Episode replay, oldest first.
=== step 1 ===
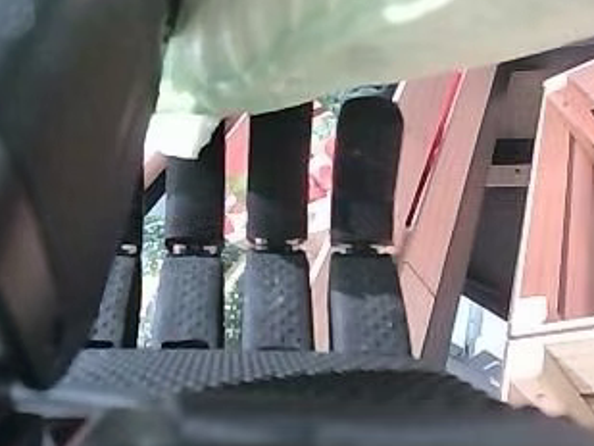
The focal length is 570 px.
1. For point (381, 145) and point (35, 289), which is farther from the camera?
point (381, 145)
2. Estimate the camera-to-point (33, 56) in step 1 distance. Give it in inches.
1.9 inches
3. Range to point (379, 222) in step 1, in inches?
5.4 inches
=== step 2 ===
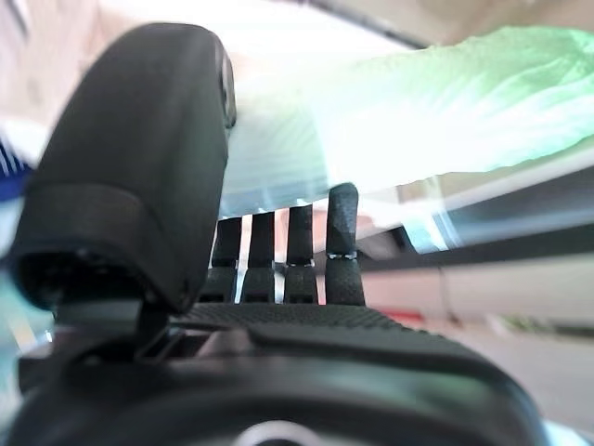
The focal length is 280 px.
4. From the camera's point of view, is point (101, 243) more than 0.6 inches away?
yes
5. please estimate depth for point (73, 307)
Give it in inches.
1.9 inches
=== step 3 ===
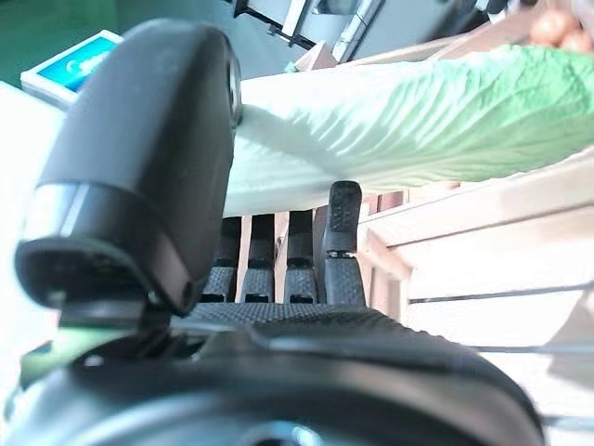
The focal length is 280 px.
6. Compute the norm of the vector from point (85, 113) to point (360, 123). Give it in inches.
3.6 inches
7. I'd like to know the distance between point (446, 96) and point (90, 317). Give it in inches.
5.3 inches
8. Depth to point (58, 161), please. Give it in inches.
1.7 inches
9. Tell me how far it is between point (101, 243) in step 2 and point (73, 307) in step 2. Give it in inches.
0.6 inches
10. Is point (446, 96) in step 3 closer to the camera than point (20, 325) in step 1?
no
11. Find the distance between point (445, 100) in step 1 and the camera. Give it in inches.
23.1 inches
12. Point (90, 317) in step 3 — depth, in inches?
1.9 inches
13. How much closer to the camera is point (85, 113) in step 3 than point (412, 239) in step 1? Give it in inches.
17.5 inches
